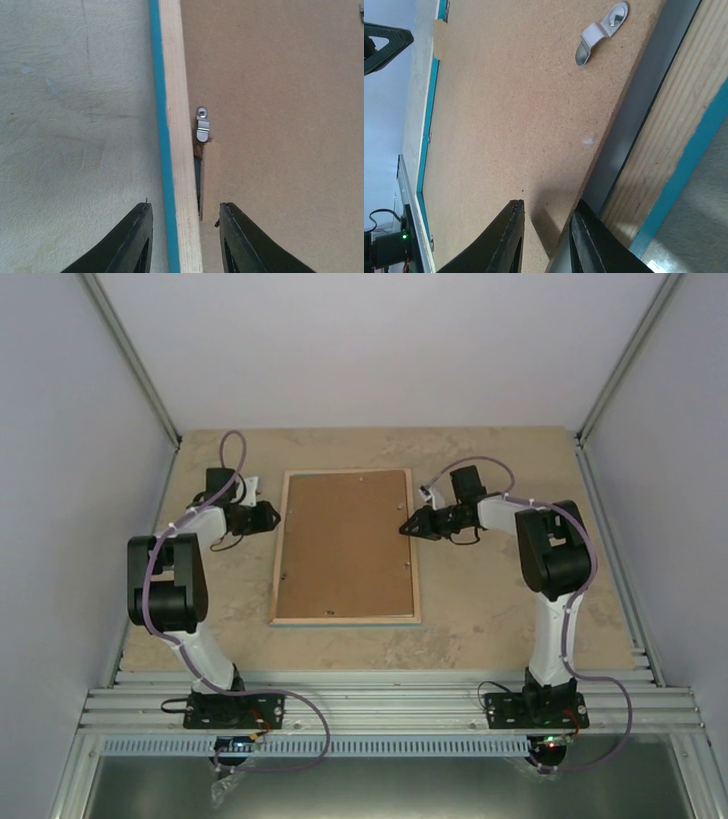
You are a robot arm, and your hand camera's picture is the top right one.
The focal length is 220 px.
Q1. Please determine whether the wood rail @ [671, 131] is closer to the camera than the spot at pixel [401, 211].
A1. yes

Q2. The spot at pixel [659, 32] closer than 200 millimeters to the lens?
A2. yes

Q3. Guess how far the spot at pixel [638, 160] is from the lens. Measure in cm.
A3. Somewhere near 9.6 centimeters.

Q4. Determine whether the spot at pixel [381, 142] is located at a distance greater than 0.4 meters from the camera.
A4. yes

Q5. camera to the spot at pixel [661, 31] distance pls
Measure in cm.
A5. The camera is 8.7 centimeters from the spot at pixel [661, 31].

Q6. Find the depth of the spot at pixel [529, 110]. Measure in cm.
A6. Close to 13.5 centimeters.

